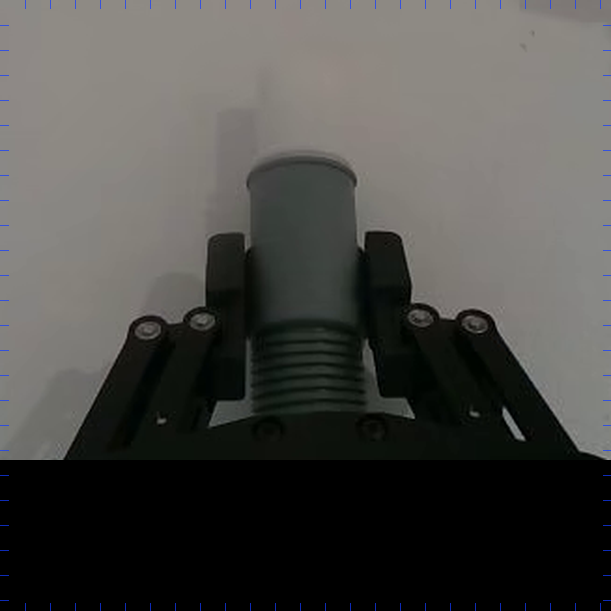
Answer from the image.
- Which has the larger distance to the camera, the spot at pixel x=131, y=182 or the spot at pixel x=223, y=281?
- The spot at pixel x=131, y=182
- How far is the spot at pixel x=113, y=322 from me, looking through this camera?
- 15.6 cm
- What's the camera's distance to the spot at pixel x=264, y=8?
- 19.5 cm
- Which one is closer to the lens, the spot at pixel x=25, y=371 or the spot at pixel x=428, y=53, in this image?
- The spot at pixel x=25, y=371
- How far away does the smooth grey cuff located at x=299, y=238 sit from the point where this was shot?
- 15.3 cm
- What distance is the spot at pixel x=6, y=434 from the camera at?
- 14.4 cm
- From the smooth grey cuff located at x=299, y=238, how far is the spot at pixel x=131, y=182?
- 4.4 cm
